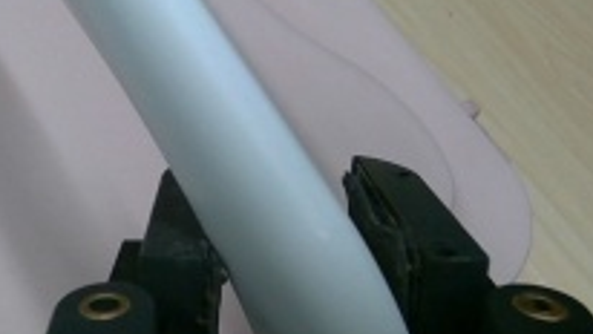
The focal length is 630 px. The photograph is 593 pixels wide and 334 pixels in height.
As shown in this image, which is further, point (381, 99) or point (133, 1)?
point (381, 99)

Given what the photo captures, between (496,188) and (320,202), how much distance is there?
113 mm

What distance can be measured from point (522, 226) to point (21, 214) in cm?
13.2

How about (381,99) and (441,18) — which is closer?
(381,99)

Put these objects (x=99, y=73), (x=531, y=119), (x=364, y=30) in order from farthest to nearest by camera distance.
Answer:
1. (x=531, y=119)
2. (x=364, y=30)
3. (x=99, y=73)

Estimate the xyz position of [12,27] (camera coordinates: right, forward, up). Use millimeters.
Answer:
(-80, 169, 40)

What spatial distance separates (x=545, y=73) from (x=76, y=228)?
280 millimetres

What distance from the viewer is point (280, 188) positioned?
0.075 metres

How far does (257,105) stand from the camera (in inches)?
3.03

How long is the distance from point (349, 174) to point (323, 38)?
8.8cm

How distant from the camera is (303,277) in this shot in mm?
74

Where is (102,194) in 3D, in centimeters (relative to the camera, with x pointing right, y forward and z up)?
(-5.0, 15.7, -0.7)

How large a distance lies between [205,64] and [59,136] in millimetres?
99

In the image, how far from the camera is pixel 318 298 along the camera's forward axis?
0.242 feet

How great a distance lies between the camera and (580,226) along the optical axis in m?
0.319

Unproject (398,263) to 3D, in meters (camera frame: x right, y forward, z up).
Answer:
(0.013, 0.083, -0.012)

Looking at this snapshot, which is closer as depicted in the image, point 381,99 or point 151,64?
point 151,64

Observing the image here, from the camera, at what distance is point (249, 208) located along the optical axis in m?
0.075

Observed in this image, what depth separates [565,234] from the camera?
1.035 ft

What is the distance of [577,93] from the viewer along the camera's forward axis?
34.9 centimetres

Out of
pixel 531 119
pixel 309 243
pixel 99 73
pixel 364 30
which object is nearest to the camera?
pixel 309 243

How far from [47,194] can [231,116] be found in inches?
3.87

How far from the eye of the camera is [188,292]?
7.7 centimetres
